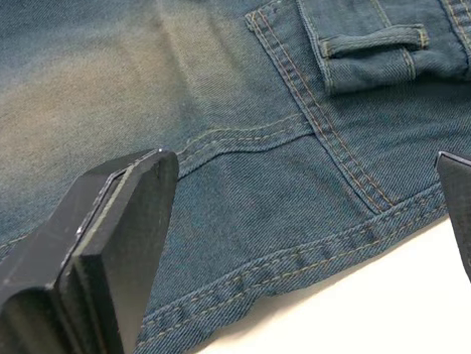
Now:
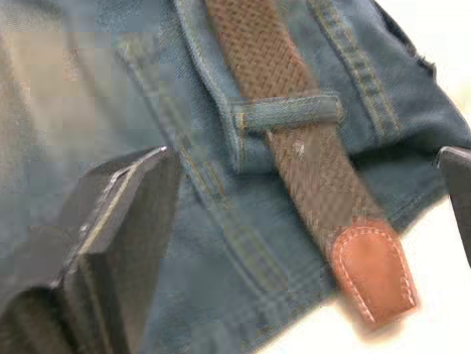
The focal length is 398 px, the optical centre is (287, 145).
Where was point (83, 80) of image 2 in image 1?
[220, 45]
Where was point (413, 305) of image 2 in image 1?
out of view
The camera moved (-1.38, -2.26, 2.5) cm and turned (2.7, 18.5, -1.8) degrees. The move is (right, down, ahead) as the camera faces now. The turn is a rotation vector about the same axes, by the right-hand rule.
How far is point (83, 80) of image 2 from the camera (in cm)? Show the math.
Same point in image 1: (220, 45)
Lens distortion: small
With the camera's turn undone = (220, 45) rotated by (-2.7, -18.5, 1.8) degrees = (80, 50)
Shift in y = 50 − 80 = -30 px
Pixels from centre = 50 − 145 = -95 px
Depth = (focal length × move down − pixels from centre × move ahead) ÷ shift = (398 × (-2.26) − (-95) × 2.5) ÷ (-30) = (-899.48 − (-237.5)) ÷ (-30) = -661.98 ÷ (-30) = 22.1 cm
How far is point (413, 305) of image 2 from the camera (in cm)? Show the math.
Same point in image 1: out of view, so can't triangulate
Depth by eye ≈ 19.5 cm
